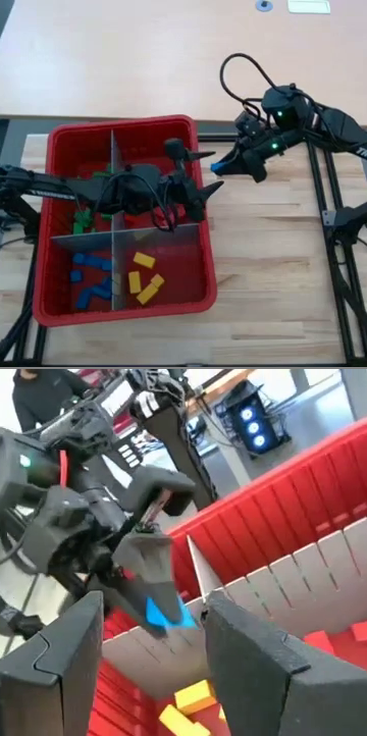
Prompt: What's the depth of the block located at (156, 614) in this frame?
A. 16.1in
B. 7.8in
C. 11.2in
Response: C.

Prompt: What's the camera depth reading for the point at (341, 479)?
A. 23.6in
B. 49.0in
Response: A.

Prompt: How far off is the point at (29, 528) from whoever took this picture?
A. 1.5in
B. 5.5in
C. 2.8in
D. 10.8in
Response: D.

Prompt: Compare the depth of the point at (297, 667) and the point at (226, 419); which is closer to the camera?
A. the point at (226, 419)
B. the point at (297, 667)
Response: B.

